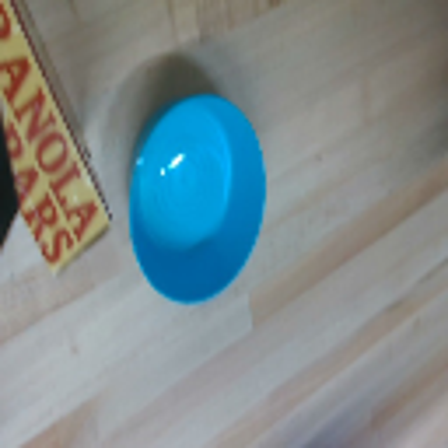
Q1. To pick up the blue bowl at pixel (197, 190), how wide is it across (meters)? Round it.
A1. about 0.11 meters

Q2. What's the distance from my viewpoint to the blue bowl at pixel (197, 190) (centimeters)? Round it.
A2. about 38 centimeters

